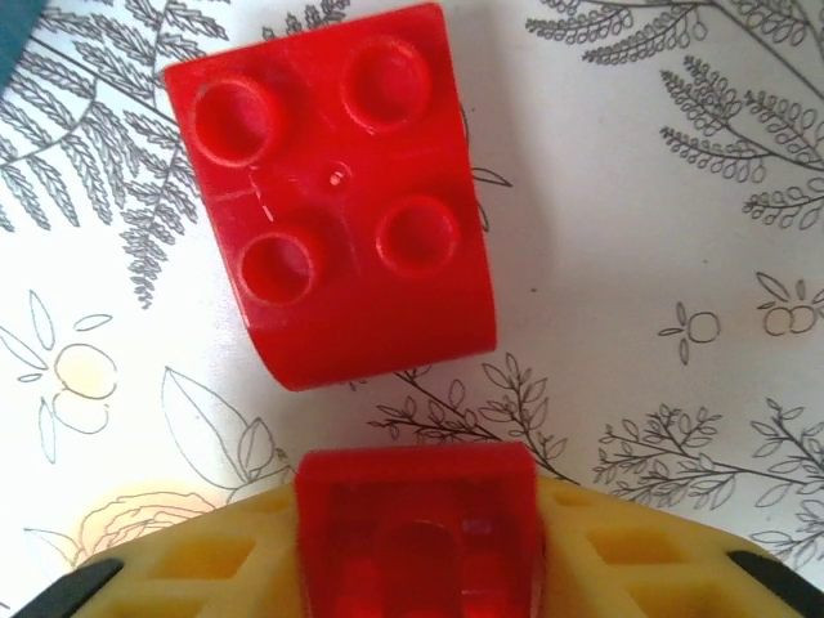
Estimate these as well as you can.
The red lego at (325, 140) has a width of 3.0 cm.
